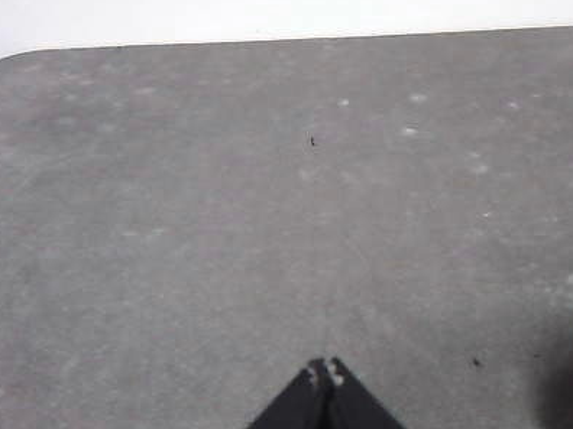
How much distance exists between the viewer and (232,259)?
39.3 cm

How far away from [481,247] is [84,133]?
355 millimetres

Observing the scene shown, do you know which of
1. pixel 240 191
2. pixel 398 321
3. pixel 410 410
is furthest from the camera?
pixel 240 191

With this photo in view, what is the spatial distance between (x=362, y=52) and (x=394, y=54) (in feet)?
0.12

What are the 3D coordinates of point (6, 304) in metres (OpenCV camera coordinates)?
(-0.153, 0.050, 0.370)

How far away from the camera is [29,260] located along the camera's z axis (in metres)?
0.41

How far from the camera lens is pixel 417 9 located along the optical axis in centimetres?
77.3

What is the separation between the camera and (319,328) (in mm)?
332

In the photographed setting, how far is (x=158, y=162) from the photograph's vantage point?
51.6 centimetres

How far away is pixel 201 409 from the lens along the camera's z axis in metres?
0.29

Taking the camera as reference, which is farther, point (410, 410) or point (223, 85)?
point (223, 85)

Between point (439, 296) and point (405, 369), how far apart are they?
59mm

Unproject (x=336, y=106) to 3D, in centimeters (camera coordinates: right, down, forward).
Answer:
(4.5, -9.8, 59.8)

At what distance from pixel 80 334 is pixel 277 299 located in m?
0.10

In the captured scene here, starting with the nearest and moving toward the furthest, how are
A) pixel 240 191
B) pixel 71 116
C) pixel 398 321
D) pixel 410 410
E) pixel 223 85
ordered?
pixel 410 410
pixel 398 321
pixel 240 191
pixel 71 116
pixel 223 85

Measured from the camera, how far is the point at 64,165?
20.54 inches

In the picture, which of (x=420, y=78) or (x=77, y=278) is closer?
(x=77, y=278)

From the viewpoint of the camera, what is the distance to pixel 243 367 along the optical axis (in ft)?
1.02

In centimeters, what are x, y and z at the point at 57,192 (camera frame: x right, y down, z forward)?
(-16.3, -1.5, 48.3)

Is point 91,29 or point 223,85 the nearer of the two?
point 223,85

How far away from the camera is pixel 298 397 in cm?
10.9

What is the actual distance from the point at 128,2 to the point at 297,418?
74.6 centimetres

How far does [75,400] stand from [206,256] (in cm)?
12.2
